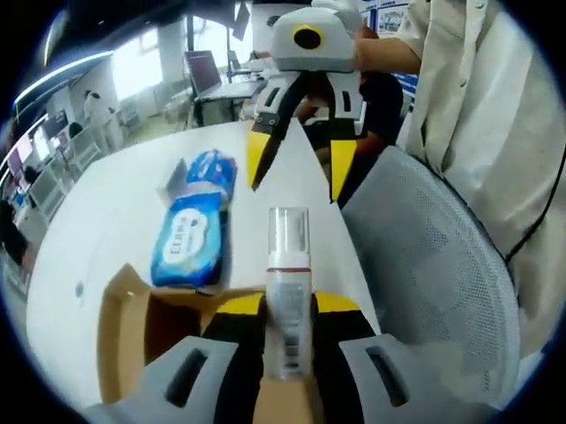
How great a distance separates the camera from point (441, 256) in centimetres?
17.8

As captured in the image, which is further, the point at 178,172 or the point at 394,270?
the point at 178,172

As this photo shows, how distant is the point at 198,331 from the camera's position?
7.95 inches

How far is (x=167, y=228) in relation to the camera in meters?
0.279

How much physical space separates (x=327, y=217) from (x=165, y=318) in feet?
1.007

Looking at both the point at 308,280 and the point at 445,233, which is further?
the point at 445,233

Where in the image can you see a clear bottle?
[287,292]

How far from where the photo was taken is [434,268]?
18.5 centimetres

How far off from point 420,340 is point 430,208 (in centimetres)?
19.5

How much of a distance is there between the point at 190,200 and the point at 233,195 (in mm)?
97

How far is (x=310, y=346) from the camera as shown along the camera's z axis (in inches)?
3.49

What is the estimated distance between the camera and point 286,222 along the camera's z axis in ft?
0.398

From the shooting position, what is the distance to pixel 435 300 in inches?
6.84

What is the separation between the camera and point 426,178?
0.207 metres

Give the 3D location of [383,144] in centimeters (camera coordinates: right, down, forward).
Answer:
(47.6, -32.4, 76.6)

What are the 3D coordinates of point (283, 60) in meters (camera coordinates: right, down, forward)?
(-0.001, -0.142, 0.134)

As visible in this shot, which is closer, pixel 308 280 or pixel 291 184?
pixel 308 280

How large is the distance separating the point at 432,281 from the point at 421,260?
37 millimetres
